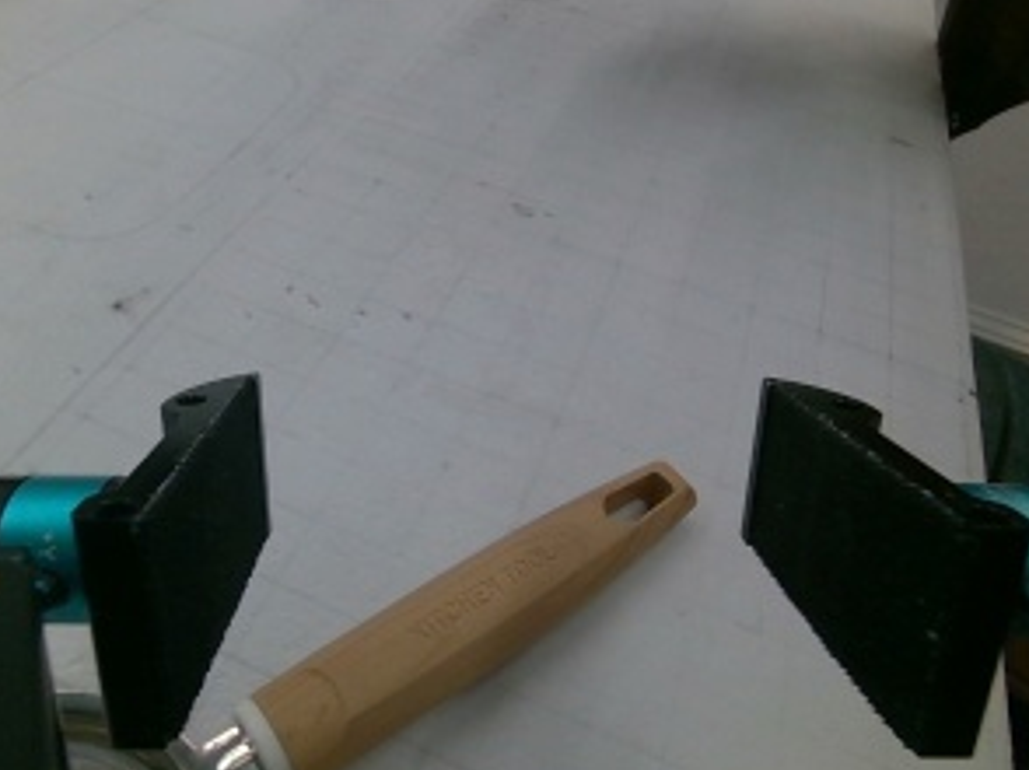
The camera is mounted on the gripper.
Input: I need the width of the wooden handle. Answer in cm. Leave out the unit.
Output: 2.2
